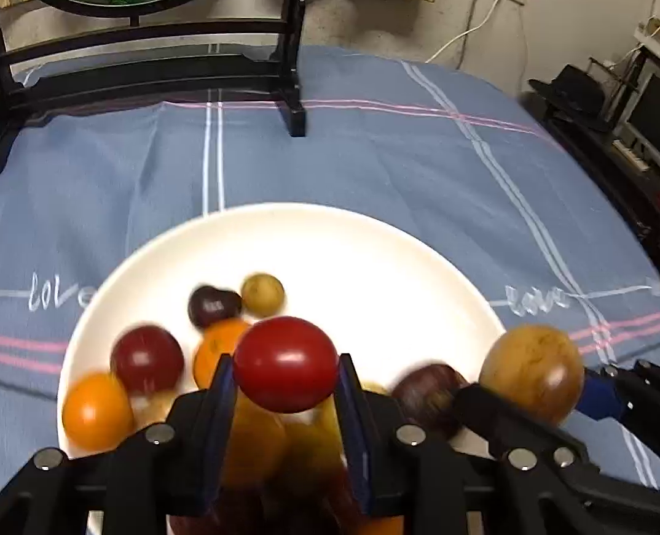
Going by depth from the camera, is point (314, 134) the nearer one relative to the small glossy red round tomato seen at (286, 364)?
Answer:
No.
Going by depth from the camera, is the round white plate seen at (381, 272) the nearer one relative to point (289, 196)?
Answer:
Yes.
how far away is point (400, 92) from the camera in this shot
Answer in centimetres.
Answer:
47.7 cm.
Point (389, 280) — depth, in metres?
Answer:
0.254 m.
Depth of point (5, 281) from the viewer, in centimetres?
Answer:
19.9 cm.
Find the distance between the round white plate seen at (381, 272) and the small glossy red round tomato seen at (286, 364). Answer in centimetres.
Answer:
16.2 cm.
